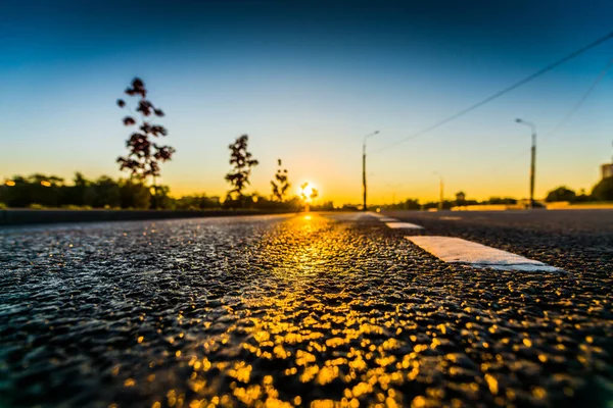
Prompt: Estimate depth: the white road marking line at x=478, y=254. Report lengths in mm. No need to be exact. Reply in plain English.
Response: The depth is 795 mm.

